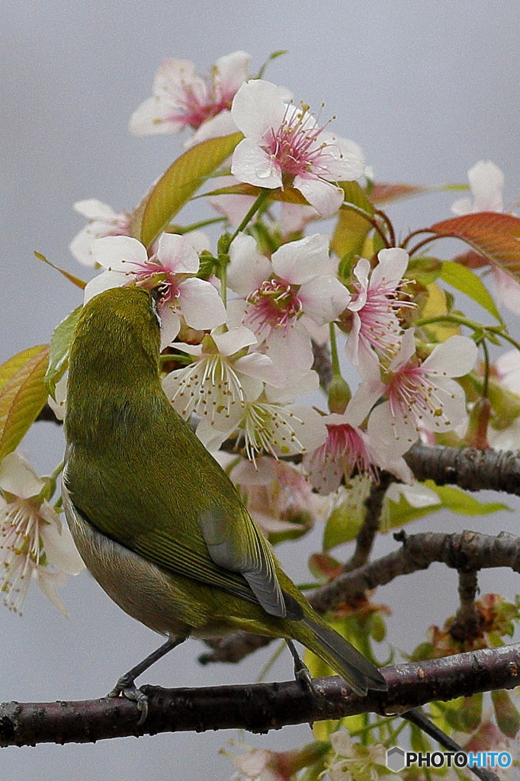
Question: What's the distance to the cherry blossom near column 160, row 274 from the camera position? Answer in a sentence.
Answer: The distance from the camera to the cherry blossom near column 160, row 274 comes out to 28.3 centimetres.

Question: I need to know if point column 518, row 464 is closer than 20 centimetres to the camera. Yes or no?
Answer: no

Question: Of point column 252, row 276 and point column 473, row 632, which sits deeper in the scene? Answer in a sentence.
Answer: Of point column 252, row 276 and point column 473, row 632, the one farther from the camera is point column 473, row 632.

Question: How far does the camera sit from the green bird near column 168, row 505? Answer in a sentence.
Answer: Measured from the camera, the green bird near column 168, row 505 is 27.5 centimetres away.

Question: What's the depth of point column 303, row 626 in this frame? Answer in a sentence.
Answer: From where the picture was taken, point column 303, row 626 is about 27.1 centimetres away.

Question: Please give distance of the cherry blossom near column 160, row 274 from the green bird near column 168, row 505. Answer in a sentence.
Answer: The estimated distance from the green bird near column 168, row 505 to the cherry blossom near column 160, row 274 is 4.7 centimetres.

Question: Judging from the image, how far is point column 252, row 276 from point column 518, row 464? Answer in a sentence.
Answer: distance from point column 252, row 276 to point column 518, row 464 is roughly 8.6 centimetres

